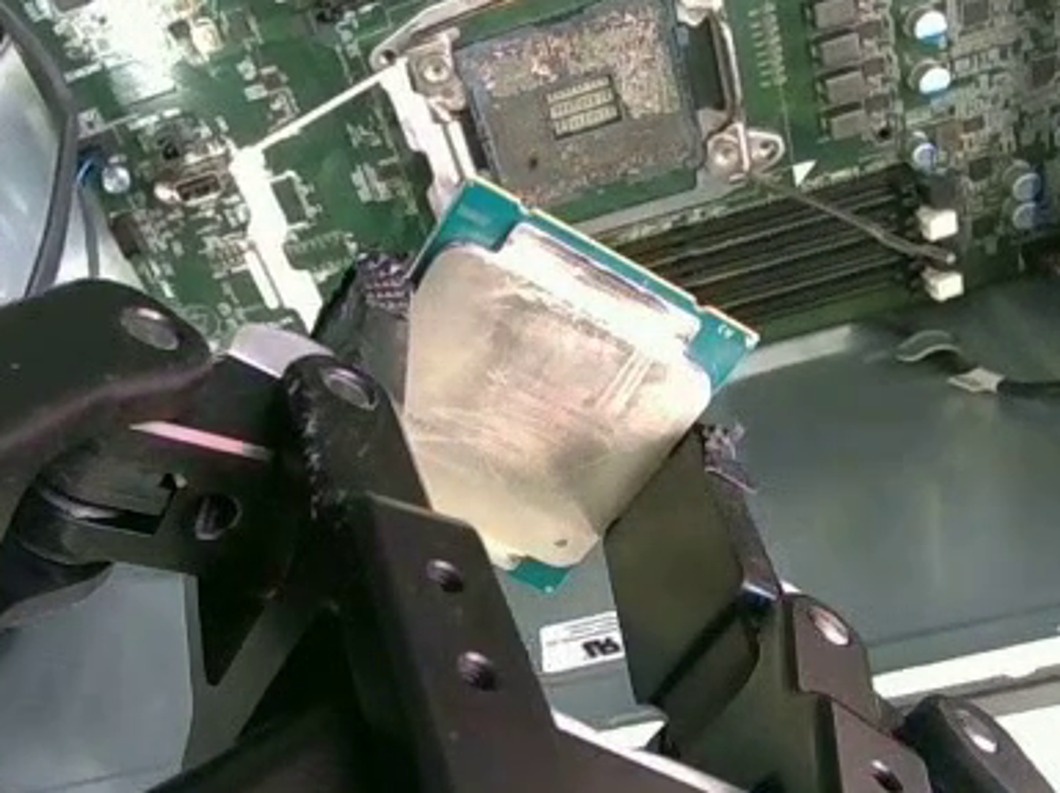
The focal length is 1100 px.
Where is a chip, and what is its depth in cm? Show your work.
Position in the image: (554, 392)
Opposite edges: (408, 317), (656, 466)
Span in the image = √((656 − 408)² + (466 − 317)²) = 289 px
True span ≈ 4.0 cm
Distance = focal length × true span ÷ span in the image = 1100 × 4.0 ÷ 289 = 15.2 cm
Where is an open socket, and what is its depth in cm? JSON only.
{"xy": [585, 75], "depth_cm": 29.5}
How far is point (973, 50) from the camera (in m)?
0.291
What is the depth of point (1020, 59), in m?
0.292
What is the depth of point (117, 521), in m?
0.103
